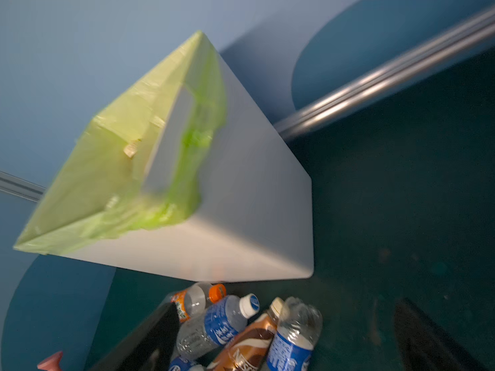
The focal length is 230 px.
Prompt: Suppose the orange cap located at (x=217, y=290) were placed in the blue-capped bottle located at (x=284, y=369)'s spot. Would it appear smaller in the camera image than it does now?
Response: no

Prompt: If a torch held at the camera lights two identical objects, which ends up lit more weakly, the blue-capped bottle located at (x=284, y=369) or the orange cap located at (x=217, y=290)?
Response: the orange cap

